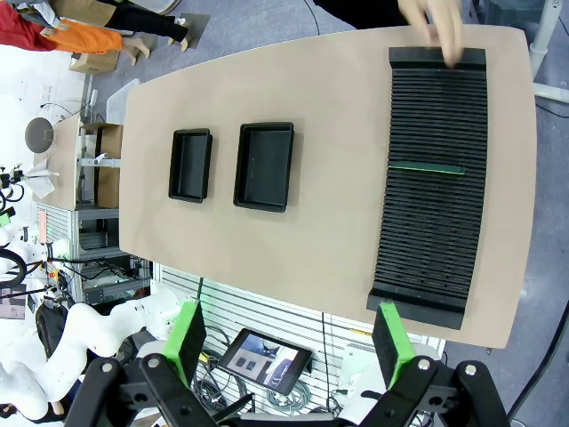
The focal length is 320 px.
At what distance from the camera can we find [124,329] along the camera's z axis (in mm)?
888

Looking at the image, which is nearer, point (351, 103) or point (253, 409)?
point (351, 103)

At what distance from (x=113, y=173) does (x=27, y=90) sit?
190.7 cm

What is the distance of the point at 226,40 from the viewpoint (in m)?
1.83

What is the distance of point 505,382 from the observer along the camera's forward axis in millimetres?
1139

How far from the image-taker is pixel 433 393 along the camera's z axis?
0.272 feet

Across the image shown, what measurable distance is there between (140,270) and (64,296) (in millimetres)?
730

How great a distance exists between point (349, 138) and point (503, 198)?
313mm

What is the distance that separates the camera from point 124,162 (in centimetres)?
102.6

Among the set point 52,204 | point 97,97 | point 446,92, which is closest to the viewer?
point 446,92

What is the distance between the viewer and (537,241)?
3.513ft

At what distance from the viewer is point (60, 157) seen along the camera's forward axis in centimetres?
173.4

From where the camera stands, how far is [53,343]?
1.57m

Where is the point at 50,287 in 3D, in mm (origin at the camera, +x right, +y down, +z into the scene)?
(-1748, 491, 1881)

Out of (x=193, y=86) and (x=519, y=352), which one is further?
(x=519, y=352)

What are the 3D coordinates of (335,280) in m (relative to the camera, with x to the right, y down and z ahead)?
(0.104, 0.120, 0.636)

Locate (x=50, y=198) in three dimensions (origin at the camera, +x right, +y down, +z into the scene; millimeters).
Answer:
(-1711, -169, 1874)

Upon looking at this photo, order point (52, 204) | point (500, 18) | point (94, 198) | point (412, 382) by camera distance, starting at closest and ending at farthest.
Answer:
point (412, 382) → point (500, 18) → point (52, 204) → point (94, 198)

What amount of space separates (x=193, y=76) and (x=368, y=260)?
26.97 inches

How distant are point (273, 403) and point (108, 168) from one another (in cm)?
194.1

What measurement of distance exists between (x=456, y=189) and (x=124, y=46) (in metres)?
2.81

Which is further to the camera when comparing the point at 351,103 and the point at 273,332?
the point at 273,332

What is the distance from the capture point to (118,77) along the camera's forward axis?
2.59 meters
